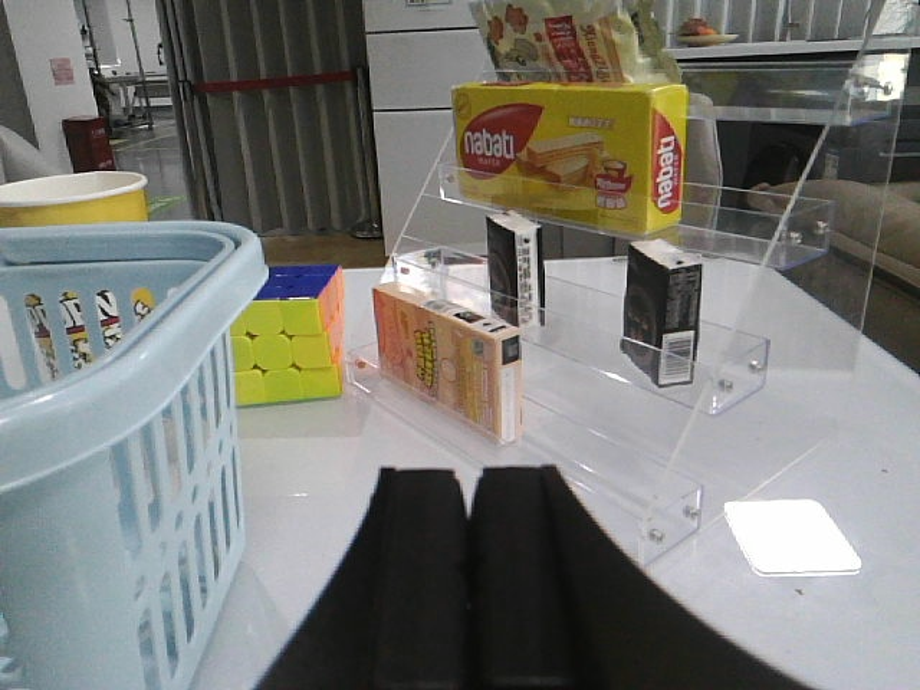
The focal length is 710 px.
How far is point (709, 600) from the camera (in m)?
0.361
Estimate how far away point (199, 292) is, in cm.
26.8
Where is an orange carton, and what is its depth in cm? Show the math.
Location: (590, 154)
Opposite edges: (570, 84), (570, 219)
Apparent size = 219 − 84 = 135 px
True size ≈ 9.1 cm
Depth = focal length × true size / apparent size = 710 × 9.1 / 135 = 47.9 cm
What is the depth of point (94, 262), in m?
0.375
